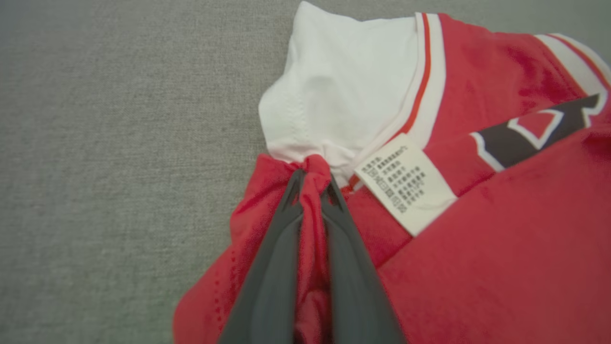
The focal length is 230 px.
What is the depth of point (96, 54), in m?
0.13
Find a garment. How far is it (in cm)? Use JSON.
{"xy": [421, 75], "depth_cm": 13.3}
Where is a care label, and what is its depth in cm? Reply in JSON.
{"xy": [399, 175], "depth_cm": 8.9}
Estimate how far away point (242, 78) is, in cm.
12.9
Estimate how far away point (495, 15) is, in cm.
19.7
